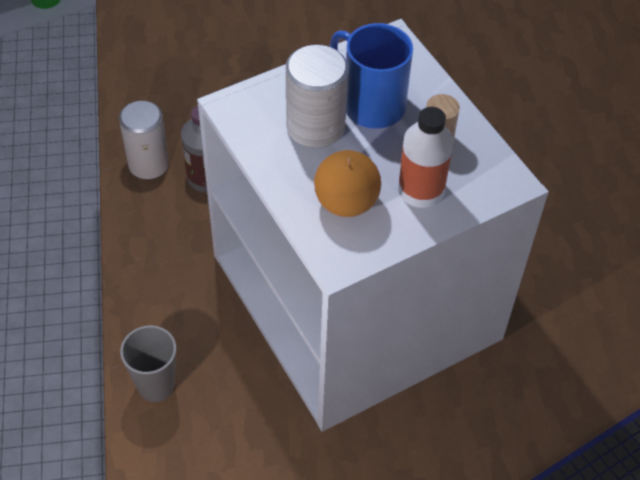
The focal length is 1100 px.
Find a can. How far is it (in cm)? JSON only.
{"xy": [316, 95], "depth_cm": 127.7}
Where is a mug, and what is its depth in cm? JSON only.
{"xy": [376, 88], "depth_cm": 131.9}
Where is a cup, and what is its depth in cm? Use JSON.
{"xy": [150, 357], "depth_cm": 155.0}
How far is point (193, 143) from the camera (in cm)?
167.5
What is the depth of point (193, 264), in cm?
168.3
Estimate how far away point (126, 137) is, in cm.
169.9
